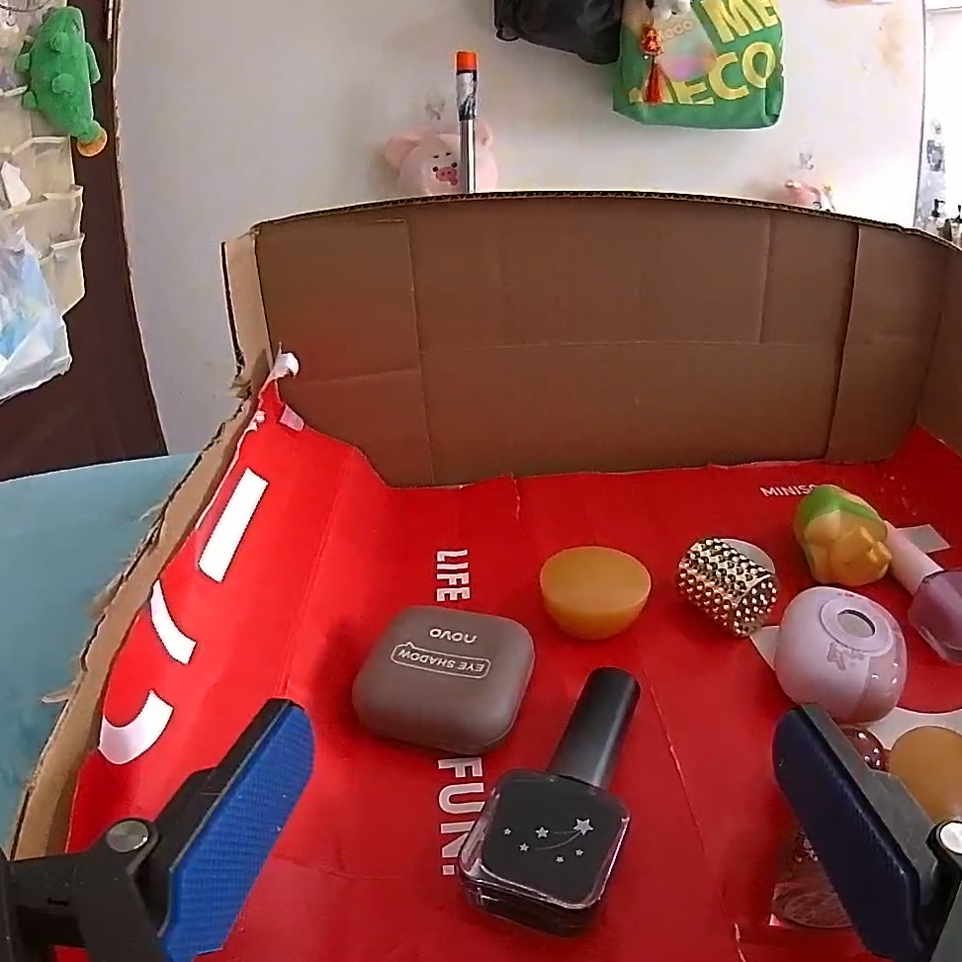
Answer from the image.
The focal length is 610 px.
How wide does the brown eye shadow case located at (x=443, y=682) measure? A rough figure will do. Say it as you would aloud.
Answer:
five centimetres
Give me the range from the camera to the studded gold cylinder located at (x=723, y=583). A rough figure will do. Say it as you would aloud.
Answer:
twenty centimetres
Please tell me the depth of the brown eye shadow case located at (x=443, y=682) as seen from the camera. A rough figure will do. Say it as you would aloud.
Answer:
seventeen centimetres
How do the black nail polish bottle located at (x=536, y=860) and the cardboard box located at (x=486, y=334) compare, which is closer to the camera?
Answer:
the black nail polish bottle
